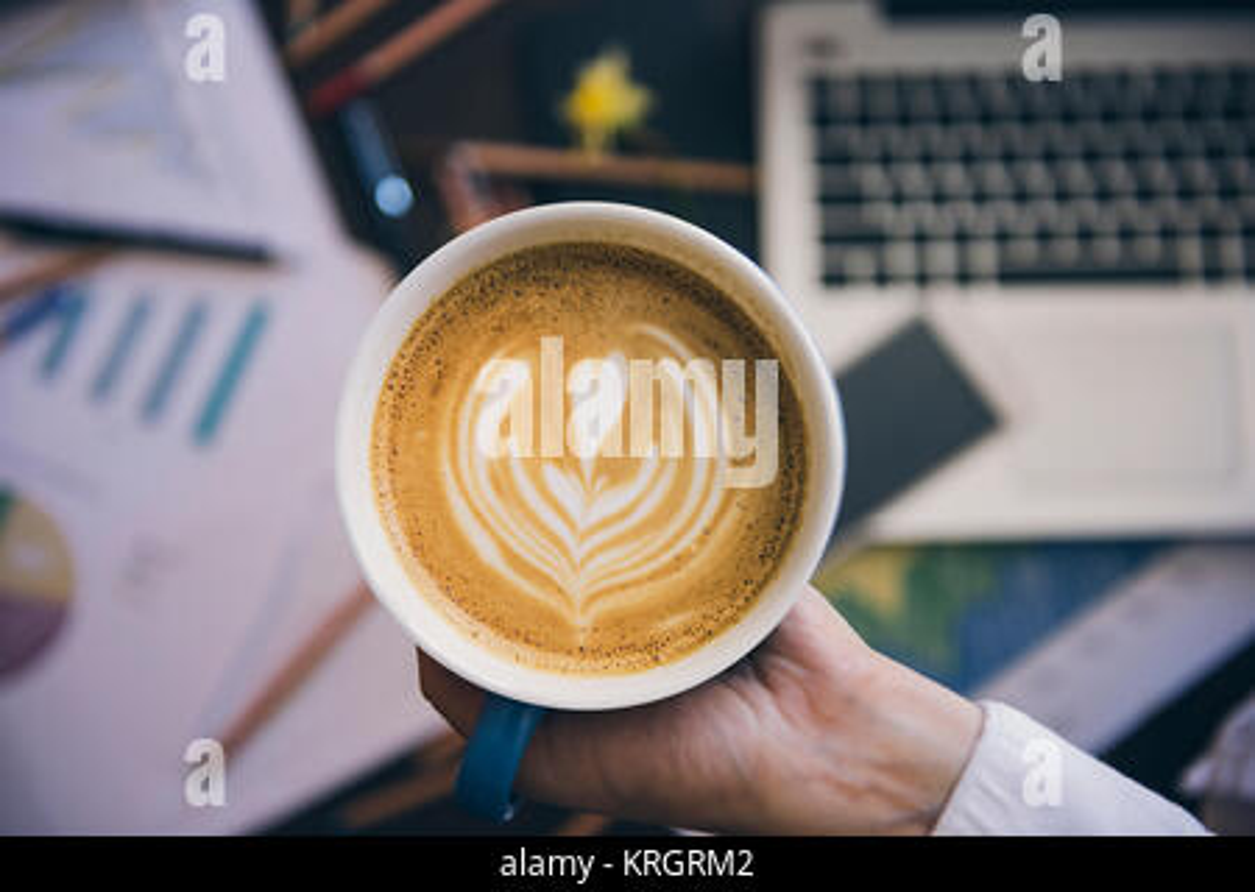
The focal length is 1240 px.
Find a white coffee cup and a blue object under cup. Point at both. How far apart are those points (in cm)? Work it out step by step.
White coffee cup: pixel (587, 232), depth ≈ 25.0 cm
Blue object under cup: pixel (497, 756), depth ≈ 24.3 cm
Difference in the image plane ≈ 10.5 cm
Depth difference = 25.0 - 24.3 = 0.7 cm
Distance = sqrt(difference in the image plane^2 + depth difference^2) = sqrt(10.5^2 + 0.7^2) = 10.5 cm
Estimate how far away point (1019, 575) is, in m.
0.34
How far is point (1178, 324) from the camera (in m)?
0.34
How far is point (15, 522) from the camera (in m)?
0.34
